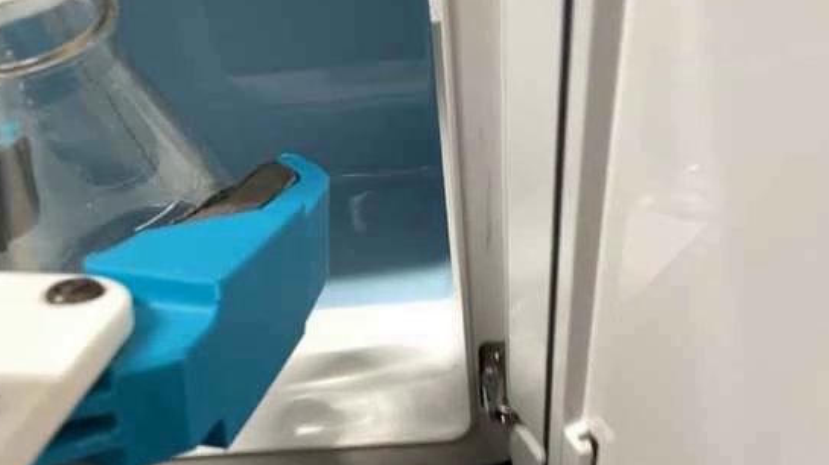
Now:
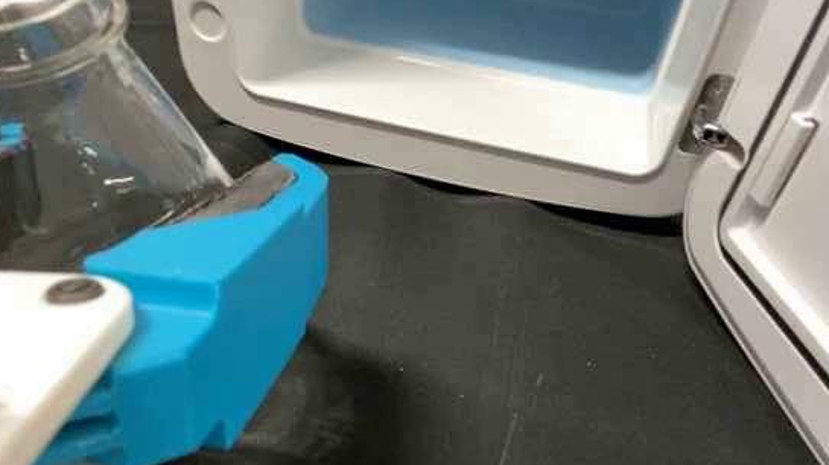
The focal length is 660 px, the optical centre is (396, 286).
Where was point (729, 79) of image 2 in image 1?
[500, 347]
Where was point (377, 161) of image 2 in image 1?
out of view
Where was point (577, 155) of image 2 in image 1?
[383, 429]
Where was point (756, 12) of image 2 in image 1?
[498, 288]
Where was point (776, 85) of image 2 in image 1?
[541, 384]
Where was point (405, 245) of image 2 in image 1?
out of view
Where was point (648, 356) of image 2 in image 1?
out of view
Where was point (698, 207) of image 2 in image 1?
out of view
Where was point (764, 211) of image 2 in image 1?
out of view
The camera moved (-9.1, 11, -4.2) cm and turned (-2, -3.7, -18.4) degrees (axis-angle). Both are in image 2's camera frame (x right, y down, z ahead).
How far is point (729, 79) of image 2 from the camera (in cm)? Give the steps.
Match in image 1: (500, 347)
Lens distortion: small
Without the rotation = (500, 347) rotated by (2, 3.7, 18.4) degrees = (522, 361)
Shift in y = 361 - 79 = 282 px
Pixels from centre = 361 - 286 = 75 px
Depth = (focal length · move down - pixels from centre · move ahead) / shift = (660 · 11 - 75 · (-4.2)) / 282 = (7260 - (-315)) / 282 = 7575 / 282 = 26.9 cm
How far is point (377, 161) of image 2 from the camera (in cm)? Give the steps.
Match in image 1: out of view, so can't triangulate
Estimated depth ≈ 34.0 cm
